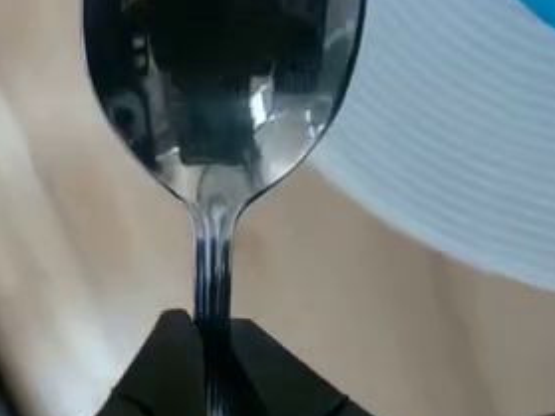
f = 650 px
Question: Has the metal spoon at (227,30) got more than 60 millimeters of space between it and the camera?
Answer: Yes.

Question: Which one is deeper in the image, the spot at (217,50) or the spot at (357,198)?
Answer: That's the spot at (357,198).

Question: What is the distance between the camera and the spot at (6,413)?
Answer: That's 476 millimeters.

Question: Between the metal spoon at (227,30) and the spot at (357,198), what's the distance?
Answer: ~212 millimeters

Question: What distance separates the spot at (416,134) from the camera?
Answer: That's 283 millimeters.

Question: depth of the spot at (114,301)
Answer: I'd say 392 millimeters.

